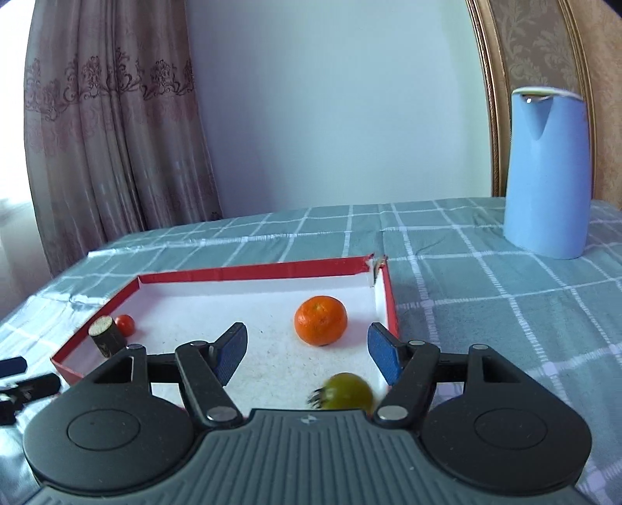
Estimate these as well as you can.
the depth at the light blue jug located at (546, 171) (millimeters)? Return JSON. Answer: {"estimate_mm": 272}
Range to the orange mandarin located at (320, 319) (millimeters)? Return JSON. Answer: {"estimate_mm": 228}
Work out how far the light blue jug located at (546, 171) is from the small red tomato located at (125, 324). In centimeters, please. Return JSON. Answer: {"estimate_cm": 55.4}
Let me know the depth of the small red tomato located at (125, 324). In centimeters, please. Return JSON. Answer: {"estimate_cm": 27.8}
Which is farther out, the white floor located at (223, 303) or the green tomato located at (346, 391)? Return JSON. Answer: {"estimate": "white floor"}
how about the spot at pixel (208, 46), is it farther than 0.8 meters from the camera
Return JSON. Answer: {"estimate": true}
